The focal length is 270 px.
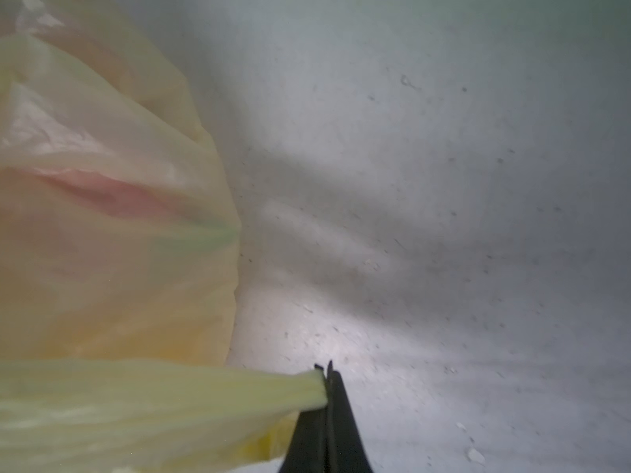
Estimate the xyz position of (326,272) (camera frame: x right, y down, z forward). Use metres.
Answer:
(0.006, 0.018, 0.141)

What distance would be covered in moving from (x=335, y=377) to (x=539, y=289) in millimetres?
100

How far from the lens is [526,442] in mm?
120

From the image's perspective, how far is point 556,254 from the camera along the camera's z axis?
0.367 ft

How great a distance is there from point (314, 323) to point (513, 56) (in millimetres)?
150

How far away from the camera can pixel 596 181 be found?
4.18 inches

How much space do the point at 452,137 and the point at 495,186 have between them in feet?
0.094

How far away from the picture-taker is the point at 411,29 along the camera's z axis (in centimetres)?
12.2

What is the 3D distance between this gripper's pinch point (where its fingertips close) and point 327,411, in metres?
0.023

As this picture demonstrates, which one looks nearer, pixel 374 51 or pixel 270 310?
pixel 374 51

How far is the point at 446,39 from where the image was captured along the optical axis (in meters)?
0.118

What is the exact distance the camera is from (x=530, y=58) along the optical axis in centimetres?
11.0

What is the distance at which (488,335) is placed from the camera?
122 millimetres

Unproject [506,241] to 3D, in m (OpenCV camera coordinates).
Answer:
(0.087, 0.002, 0.117)

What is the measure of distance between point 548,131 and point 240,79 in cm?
14.9

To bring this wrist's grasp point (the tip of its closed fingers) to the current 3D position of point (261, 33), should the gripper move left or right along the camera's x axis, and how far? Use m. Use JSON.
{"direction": "left", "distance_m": 0.033}

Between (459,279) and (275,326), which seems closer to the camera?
(459,279)

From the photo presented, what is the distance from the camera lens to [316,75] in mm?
134

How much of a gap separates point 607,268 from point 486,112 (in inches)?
3.17

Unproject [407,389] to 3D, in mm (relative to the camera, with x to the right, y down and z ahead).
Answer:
(48, 73, 134)

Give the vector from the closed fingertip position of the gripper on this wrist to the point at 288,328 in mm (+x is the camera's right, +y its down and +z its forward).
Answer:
(-20, -2, 54)

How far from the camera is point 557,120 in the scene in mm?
109

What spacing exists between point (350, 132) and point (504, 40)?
75 mm

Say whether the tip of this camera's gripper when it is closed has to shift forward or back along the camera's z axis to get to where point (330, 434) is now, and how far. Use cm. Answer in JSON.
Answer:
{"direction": "back", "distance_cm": 2.9}

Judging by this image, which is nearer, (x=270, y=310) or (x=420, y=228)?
(x=420, y=228)
